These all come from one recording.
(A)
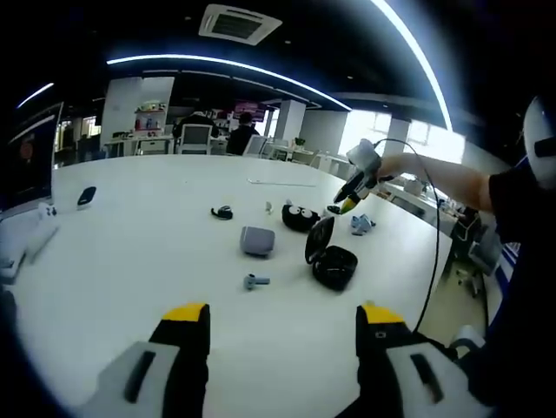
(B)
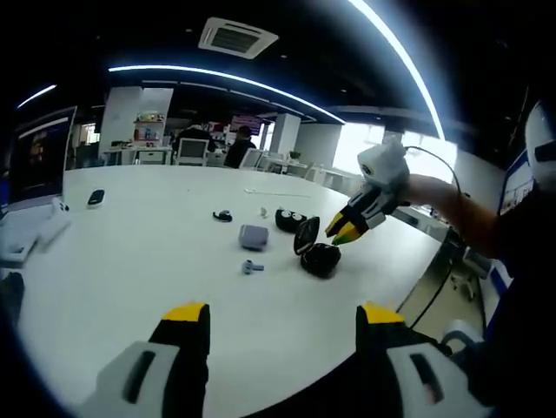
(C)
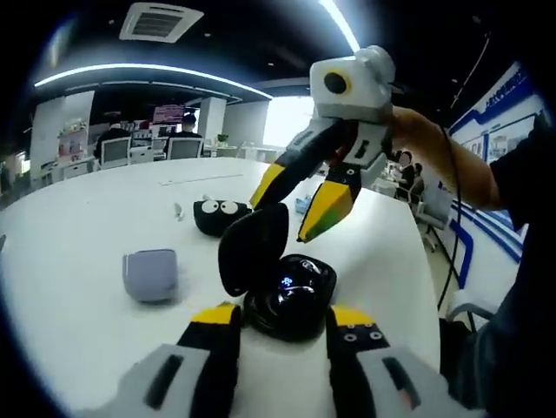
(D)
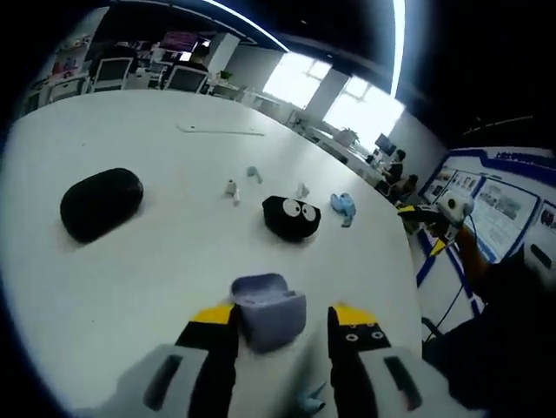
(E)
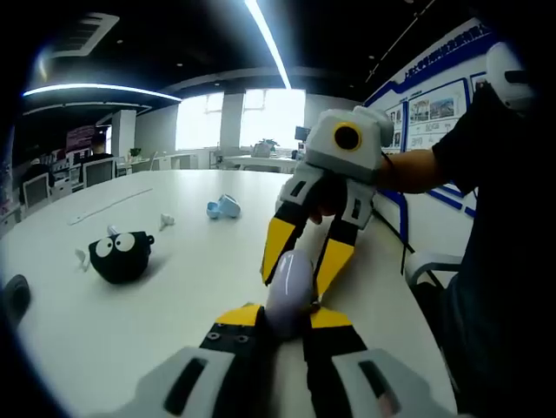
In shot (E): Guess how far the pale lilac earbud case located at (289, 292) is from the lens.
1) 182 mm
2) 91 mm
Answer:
2) 91 mm
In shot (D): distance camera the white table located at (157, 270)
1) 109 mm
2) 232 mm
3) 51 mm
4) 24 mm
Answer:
1) 109 mm
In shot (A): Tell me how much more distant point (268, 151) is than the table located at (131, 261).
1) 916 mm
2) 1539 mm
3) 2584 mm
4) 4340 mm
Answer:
4) 4340 mm
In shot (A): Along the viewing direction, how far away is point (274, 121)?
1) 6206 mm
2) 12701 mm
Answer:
1) 6206 mm
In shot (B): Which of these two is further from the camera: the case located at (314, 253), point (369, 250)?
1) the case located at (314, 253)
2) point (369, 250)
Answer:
2) point (369, 250)
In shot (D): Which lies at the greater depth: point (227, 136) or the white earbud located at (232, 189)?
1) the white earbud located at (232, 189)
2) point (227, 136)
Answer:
2) point (227, 136)
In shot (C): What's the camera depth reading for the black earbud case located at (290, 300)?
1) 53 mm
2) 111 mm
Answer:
2) 111 mm
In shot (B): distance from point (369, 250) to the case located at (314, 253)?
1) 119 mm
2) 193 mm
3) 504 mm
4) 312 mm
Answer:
2) 193 mm
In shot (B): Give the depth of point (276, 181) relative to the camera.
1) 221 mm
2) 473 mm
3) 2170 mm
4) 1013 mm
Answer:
4) 1013 mm
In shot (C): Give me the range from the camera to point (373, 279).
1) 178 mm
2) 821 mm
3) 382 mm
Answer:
1) 178 mm
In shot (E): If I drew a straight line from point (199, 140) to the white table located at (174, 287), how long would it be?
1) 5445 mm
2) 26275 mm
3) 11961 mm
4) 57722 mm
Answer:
1) 5445 mm
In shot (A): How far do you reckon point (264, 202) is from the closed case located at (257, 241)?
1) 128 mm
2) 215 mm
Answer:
2) 215 mm
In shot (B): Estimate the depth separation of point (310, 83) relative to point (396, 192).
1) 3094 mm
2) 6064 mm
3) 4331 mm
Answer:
1) 3094 mm
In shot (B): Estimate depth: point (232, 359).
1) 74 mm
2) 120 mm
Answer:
2) 120 mm
